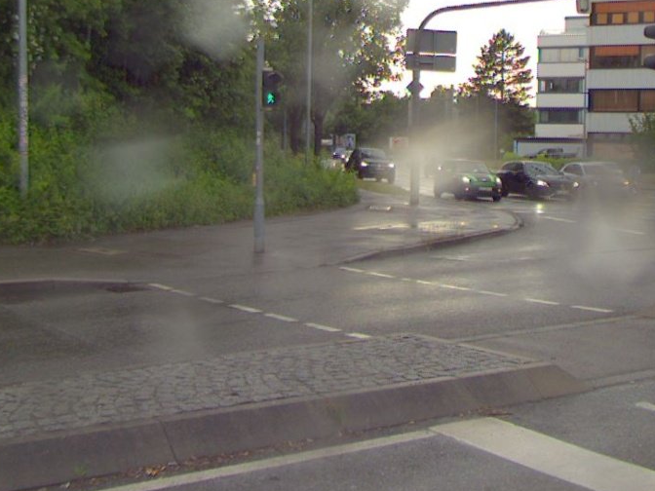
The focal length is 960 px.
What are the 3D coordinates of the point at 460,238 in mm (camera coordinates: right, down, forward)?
(2483, -147, 17885)

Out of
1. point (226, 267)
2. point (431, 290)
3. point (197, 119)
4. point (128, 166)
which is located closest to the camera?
point (431, 290)

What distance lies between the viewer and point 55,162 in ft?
52.6

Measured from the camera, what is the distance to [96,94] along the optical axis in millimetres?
20765

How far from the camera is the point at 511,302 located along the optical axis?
1008 centimetres

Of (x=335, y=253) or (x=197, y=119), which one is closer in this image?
(x=335, y=253)

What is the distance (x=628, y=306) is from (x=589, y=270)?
361 centimetres

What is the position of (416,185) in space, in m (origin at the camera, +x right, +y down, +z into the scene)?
(3.37, -2.19, 35.94)

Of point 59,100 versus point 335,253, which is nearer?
point 335,253

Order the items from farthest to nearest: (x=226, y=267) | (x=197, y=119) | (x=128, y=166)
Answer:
(x=197, y=119) > (x=128, y=166) > (x=226, y=267)

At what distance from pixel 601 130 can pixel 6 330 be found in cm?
6382

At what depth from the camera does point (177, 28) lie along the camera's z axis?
24069 mm

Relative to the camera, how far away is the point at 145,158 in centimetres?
1980

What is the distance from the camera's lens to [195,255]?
1362cm

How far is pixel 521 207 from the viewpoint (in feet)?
85.5

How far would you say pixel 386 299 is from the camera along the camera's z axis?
33.6ft

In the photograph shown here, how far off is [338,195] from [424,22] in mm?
6838

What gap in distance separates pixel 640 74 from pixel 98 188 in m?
10.5

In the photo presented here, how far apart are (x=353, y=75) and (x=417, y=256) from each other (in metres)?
33.7

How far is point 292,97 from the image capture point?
5232cm

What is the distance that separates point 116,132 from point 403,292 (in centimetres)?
1051

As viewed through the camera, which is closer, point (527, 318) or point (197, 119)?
point (527, 318)

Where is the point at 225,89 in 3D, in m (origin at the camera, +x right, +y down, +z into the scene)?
(-3.43, -5.08, 32.08)
